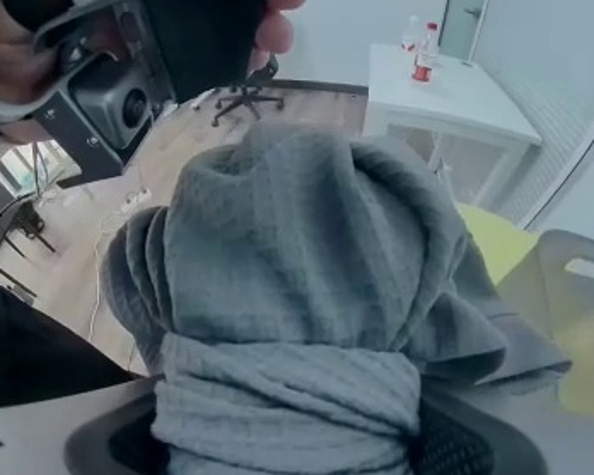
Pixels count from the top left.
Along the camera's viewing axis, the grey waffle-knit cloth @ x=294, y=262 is 8 cm out.
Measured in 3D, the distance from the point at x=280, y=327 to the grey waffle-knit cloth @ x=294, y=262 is 2 cm.
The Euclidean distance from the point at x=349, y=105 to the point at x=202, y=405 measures 259 cm.
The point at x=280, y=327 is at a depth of 7 cm.
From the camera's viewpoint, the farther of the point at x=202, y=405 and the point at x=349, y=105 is the point at x=349, y=105.
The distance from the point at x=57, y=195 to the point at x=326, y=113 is 245 cm.
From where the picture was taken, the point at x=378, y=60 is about 98 cm away.
